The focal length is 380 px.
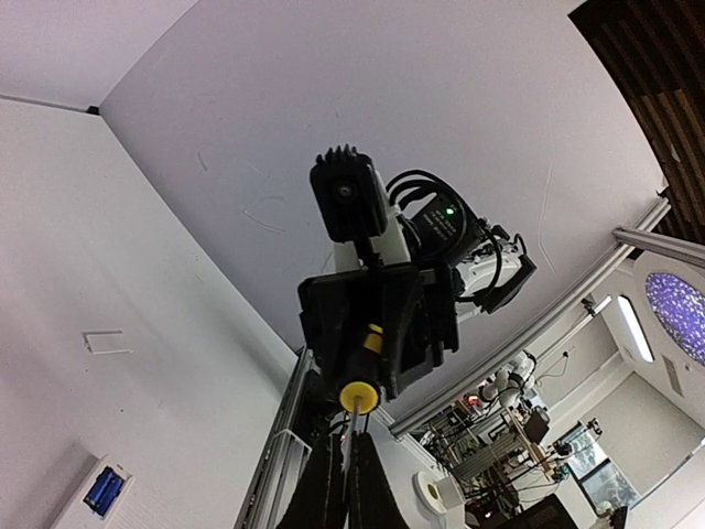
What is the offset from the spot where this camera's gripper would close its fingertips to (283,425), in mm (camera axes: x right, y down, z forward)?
(-91, 207, 445)

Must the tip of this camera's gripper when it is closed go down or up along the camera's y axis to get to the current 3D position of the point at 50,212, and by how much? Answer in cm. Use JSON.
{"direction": "up", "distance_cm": 11.5}

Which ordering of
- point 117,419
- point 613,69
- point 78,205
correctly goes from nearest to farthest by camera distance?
point 117,419 → point 78,205 → point 613,69

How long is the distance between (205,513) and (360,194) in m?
0.355

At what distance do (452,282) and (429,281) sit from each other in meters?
0.015

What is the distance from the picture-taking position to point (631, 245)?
27.02 inches

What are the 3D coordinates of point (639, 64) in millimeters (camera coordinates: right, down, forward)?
(1942, -1262, 1689)

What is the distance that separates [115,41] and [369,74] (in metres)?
0.537

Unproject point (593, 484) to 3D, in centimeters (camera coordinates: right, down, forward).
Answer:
(338.6, 305.6, 363.9)

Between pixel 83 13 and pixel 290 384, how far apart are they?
0.780m

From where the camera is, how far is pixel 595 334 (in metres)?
4.599

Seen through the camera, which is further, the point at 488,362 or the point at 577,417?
the point at 577,417

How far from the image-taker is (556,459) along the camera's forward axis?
7.139ft

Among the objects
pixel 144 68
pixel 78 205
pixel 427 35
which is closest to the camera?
pixel 78 205

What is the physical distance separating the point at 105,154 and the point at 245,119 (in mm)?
298

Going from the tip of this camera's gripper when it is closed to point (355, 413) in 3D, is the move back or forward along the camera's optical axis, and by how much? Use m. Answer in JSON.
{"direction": "forward", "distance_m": 0.042}

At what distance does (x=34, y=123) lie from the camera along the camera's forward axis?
0.461 metres

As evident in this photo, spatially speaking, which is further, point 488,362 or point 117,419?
point 488,362

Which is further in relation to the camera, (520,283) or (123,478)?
(520,283)

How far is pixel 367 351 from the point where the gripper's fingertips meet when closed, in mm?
82

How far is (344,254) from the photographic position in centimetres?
23.7

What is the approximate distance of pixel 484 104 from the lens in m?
0.688

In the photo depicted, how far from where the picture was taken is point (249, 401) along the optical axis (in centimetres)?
52.6

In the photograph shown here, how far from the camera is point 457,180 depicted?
725mm

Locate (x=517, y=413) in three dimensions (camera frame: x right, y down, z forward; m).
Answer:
(1.547, 1.380, 2.887)

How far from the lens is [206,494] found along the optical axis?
33.5 cm

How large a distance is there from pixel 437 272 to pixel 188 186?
2.213 feet
